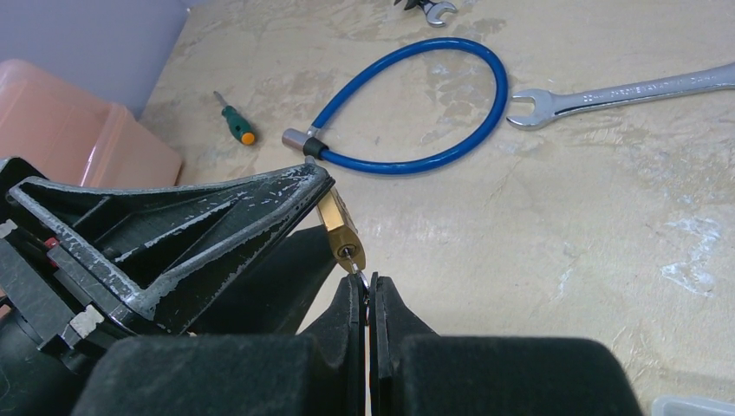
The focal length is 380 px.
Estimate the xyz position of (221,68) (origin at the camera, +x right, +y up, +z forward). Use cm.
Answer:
(-24.9, 23.5, 60.9)

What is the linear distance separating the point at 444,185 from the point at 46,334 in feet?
1.040

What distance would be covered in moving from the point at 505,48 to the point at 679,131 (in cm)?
18.4

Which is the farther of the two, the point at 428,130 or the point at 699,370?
the point at 428,130

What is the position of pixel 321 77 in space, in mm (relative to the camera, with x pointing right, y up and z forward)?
(-72, 182, 504)

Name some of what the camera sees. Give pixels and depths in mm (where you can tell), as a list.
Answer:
- tiny silver key (355, 268)
- blue cable lock (417, 113)
- green screwdriver (234, 118): 505 mm
- long silver wrench (620, 89): 330 mm

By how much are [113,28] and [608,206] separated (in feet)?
2.575

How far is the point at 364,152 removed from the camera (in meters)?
0.425

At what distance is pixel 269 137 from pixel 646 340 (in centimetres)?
44.8

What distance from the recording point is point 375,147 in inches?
16.62

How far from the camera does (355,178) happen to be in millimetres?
416

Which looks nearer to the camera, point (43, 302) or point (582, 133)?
point (43, 302)

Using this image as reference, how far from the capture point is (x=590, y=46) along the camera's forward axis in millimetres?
366

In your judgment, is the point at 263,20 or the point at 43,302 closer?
the point at 43,302

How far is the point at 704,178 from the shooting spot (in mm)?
286

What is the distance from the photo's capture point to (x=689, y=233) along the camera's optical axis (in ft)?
0.905

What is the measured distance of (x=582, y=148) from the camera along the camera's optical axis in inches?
13.03

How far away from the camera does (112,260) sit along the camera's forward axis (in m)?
0.116
